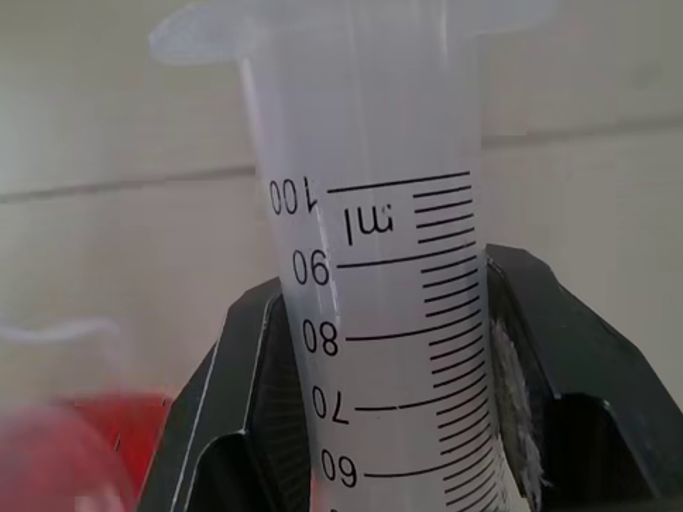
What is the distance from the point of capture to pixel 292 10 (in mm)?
71

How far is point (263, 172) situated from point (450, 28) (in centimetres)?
3.2

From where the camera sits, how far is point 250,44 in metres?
0.076

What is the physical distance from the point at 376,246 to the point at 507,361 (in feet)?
0.077

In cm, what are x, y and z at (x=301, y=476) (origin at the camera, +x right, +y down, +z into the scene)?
(-0.5, 2.9, 7.5)

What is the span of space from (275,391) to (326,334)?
0.45 inches

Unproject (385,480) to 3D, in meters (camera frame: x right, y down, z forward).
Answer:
(0.006, 0.032, 0.079)

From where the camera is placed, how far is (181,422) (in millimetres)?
63

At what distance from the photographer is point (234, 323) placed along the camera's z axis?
0.077 metres

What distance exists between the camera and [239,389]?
0.065 meters

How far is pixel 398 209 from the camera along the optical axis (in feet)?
0.236

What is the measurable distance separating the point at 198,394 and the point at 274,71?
0.043m

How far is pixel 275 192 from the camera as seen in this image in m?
0.078

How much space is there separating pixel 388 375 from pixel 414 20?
4.7 centimetres

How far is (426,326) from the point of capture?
2.94 inches

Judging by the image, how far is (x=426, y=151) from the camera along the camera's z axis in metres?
0.072

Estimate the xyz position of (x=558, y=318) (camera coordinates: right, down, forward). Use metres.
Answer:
(0.026, 0.008, 0.068)

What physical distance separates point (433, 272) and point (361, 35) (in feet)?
0.104
